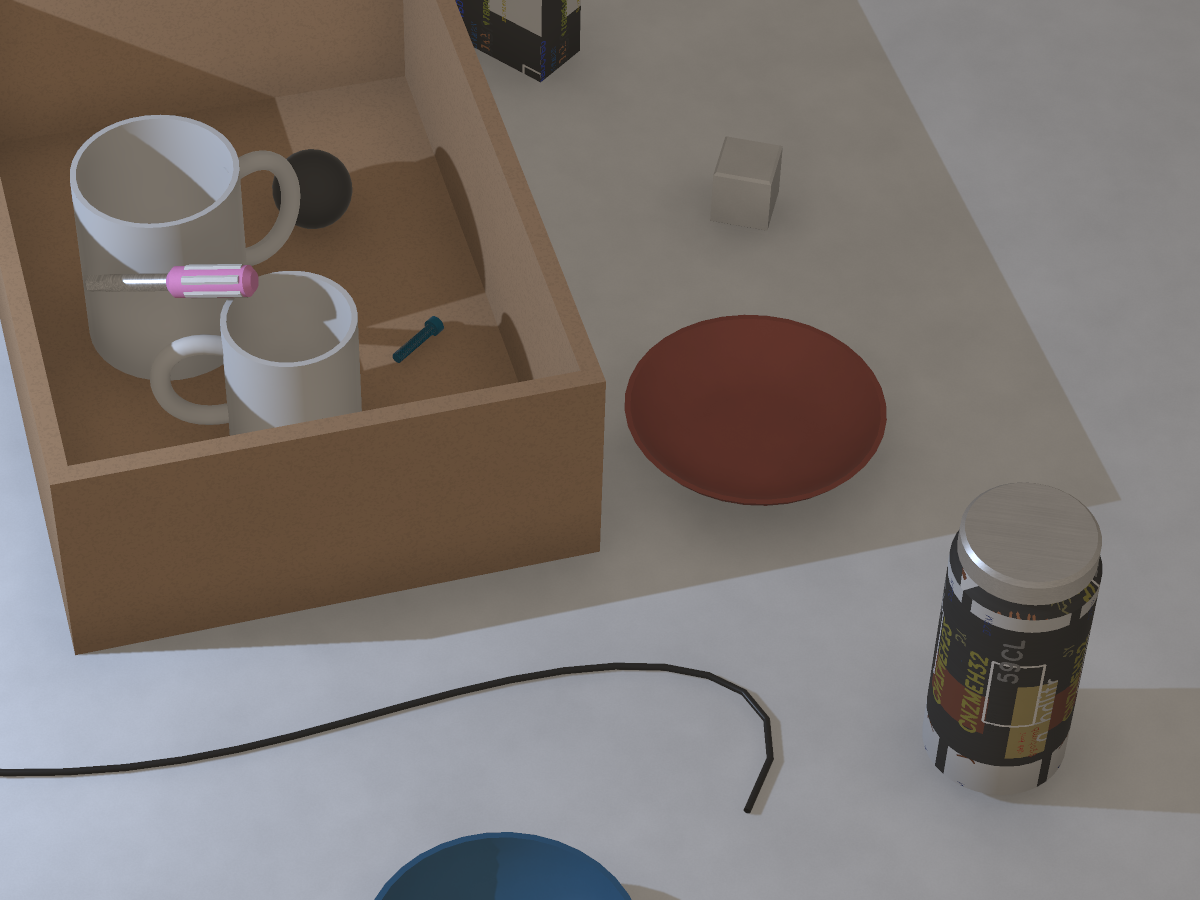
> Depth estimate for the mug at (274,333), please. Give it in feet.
5.3
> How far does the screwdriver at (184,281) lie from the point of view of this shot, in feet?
5.2
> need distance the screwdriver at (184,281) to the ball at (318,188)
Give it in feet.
0.5
